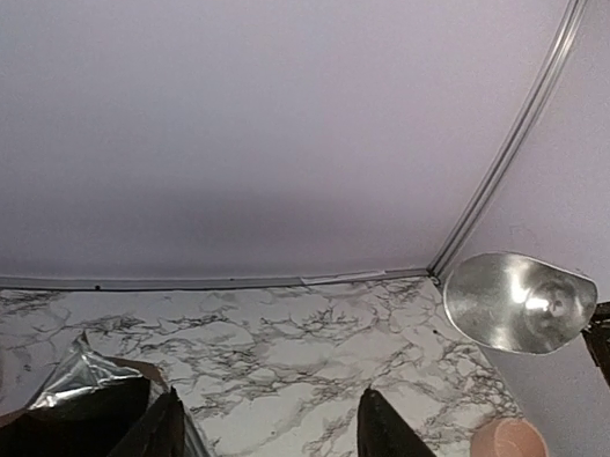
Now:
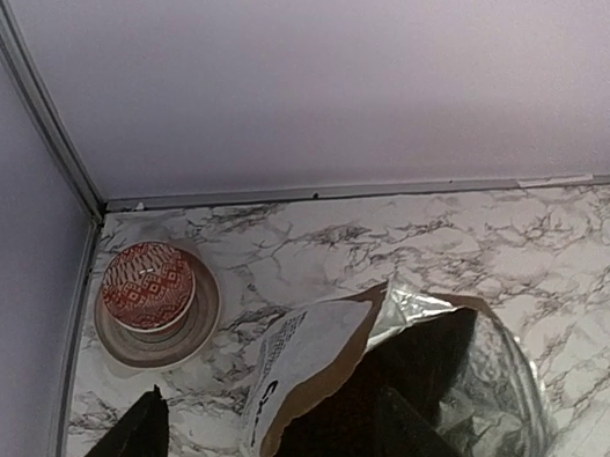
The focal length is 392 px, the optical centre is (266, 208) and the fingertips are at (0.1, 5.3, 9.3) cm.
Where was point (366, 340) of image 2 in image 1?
[49, 393]
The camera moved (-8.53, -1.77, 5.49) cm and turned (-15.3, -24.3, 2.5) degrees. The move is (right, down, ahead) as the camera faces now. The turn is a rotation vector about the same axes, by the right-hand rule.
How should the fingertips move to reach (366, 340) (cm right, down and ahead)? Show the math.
In image 1: (49, 393)
Lens distortion: too large to triangulate
Depth ≈ 20.0 cm
Right of the camera ≈ 5.4 cm
Down from the camera ≈ 7.2 cm
From the fingertips = (right, down, depth) - fingertips = (5.4, 7.2, 20.0) - (0.1, 5.3, 9.3) = (5.3, 1.9, 10.7) cm
Is that point where the fingertips would close? no
